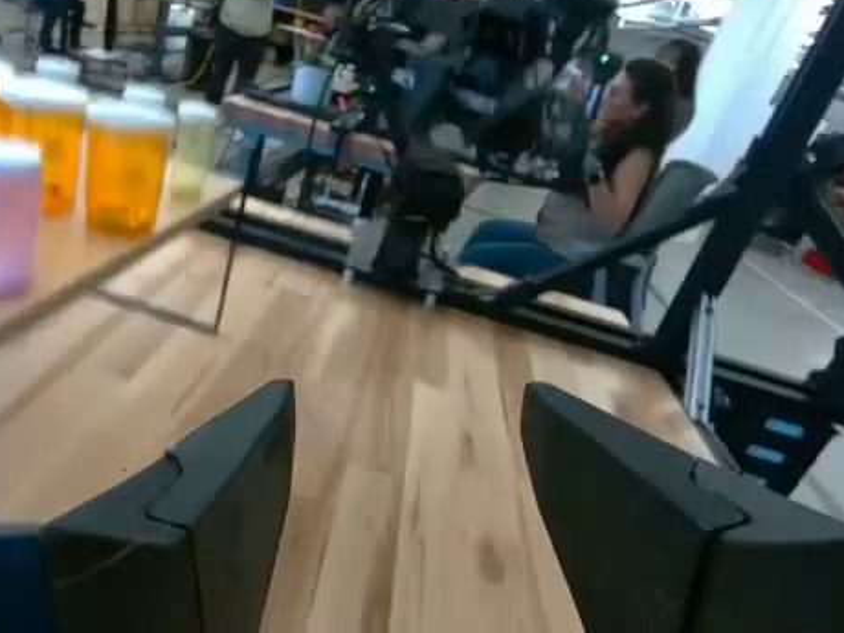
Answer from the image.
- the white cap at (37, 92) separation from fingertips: 31.1 cm.
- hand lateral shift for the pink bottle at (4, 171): 15.3 cm to the left.
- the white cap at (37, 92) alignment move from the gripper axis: 18.8 cm to the left / 5.6 cm up.
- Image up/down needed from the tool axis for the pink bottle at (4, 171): Up.
